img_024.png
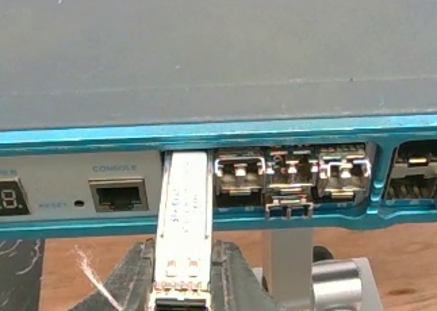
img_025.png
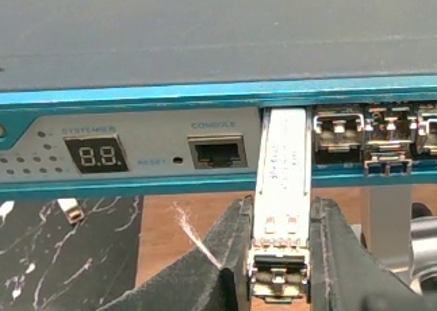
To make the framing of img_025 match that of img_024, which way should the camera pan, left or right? right
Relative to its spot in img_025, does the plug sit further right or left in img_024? left
